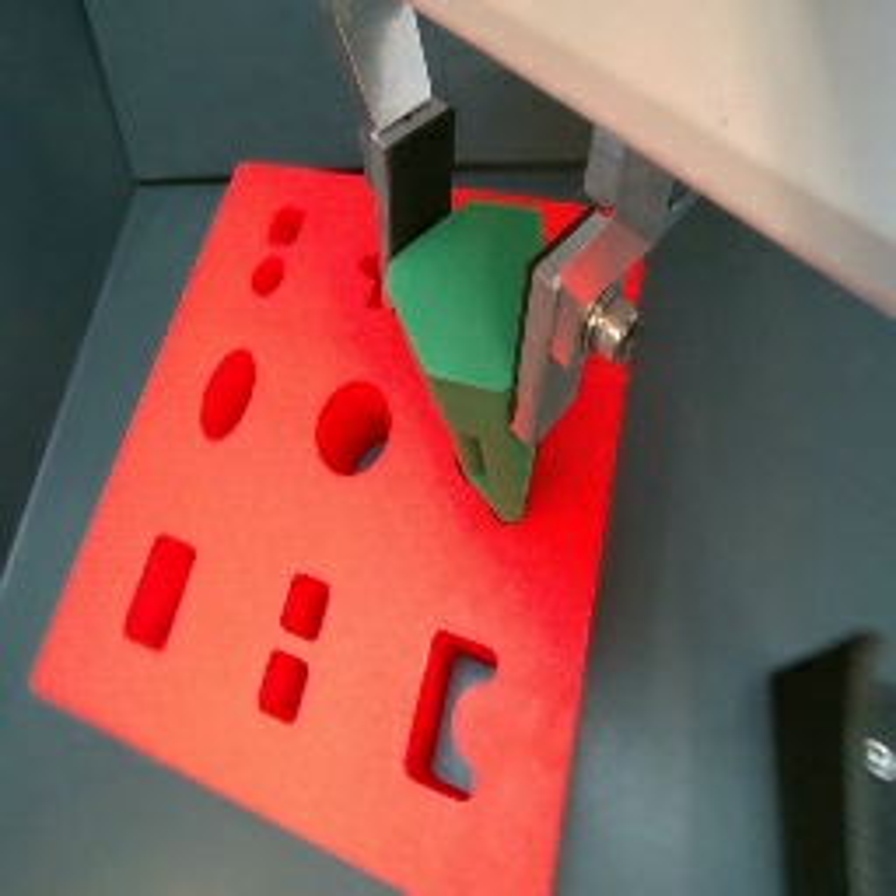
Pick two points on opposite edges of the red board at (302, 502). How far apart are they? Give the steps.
True span ≈ 22.5 cm
Opposite edges: (131, 433), (589, 618)
Span in the image = √((589 − 131)² + (618 − 433)²) = 494 px
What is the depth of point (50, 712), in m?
0.288
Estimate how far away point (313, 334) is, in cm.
26.7
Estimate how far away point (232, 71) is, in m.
0.358
